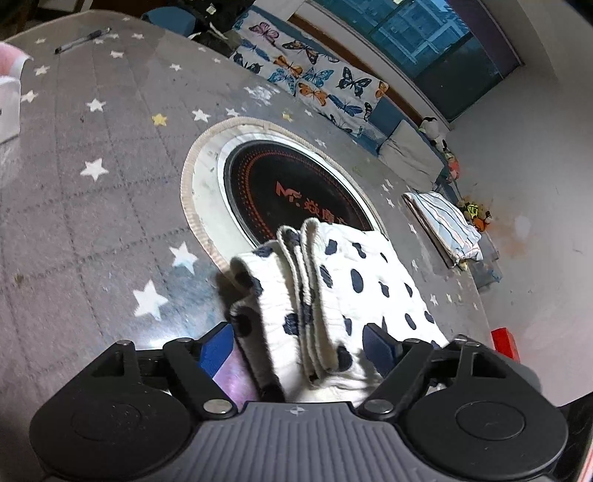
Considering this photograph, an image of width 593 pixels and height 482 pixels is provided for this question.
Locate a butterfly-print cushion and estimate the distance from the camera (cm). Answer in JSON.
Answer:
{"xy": [315, 74], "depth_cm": 154.8}

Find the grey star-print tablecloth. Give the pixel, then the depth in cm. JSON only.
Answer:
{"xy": [93, 208], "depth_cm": 15.5}

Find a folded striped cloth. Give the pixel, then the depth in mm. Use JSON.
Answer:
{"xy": [445, 226], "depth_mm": 585}

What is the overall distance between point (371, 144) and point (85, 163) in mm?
2129

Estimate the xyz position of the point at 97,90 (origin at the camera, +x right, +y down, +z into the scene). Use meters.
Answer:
(-0.225, -0.190, 0.201)

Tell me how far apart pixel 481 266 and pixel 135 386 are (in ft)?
6.86

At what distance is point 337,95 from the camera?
5.414 feet

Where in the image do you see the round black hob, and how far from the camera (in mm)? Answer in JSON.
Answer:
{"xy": [289, 185], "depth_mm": 331}

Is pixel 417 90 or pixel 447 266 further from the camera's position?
pixel 417 90

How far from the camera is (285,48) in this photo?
140.3cm

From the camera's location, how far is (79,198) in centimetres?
15.0

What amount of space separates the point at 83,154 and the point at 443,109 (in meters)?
3.37

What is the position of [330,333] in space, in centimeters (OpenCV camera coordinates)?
(2.0, 4.6, 16.9)

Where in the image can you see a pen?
[82, 41]

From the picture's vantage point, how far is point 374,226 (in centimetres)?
42.4

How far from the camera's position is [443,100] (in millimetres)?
2402

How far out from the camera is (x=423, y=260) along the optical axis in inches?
18.78

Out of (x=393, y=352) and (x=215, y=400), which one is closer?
(x=215, y=400)

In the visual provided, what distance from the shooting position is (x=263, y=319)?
0.17 meters

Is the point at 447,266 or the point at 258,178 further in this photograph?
the point at 447,266

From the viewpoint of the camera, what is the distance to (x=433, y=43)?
6.371 ft

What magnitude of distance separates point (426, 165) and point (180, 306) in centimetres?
233.9
